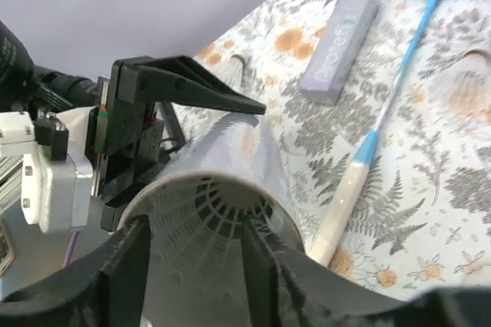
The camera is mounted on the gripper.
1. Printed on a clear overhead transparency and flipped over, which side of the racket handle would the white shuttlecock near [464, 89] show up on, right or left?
left
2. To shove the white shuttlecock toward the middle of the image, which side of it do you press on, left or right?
right
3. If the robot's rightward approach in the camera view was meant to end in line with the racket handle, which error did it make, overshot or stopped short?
stopped short
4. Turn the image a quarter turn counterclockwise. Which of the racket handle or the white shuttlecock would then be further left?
the white shuttlecock
